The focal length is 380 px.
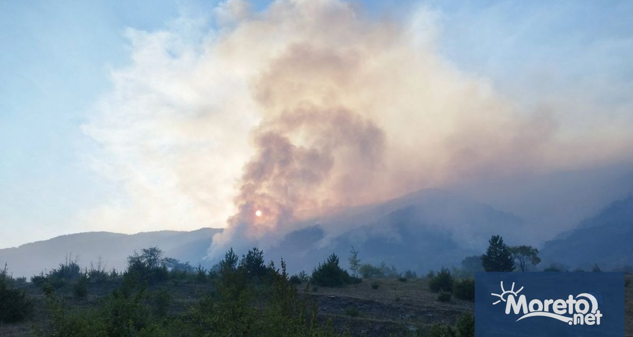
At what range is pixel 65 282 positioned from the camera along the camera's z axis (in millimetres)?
26734

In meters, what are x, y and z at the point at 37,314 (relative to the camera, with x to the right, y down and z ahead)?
(-12.27, 6.42, 16.84)

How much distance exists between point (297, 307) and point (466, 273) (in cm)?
6453

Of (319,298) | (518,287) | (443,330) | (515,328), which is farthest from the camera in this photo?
(319,298)

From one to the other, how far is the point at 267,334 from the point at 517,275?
8102mm

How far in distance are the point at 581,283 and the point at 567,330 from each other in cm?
214

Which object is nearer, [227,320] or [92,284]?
[227,320]

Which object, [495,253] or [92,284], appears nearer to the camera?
[92,284]

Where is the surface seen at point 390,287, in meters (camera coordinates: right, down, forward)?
(5.83, 9.40, 30.09)

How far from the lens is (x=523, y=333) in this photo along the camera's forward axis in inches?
502

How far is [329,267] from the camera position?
102ft

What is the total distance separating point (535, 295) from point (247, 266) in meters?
23.0

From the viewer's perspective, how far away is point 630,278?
33.3 metres

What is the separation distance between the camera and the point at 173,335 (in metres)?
11.8

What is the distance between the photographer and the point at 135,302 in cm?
1204

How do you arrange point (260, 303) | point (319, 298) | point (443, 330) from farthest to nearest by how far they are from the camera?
point (319, 298)
point (260, 303)
point (443, 330)

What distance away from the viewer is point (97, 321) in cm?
948

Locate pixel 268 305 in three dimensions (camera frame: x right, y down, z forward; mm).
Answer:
(-1520, 4310, 12047)

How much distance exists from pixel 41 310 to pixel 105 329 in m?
11.3

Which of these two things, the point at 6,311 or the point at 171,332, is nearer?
the point at 171,332

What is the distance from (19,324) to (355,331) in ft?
43.6

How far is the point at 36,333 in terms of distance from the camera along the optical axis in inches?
348

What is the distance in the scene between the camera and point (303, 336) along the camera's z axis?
785cm
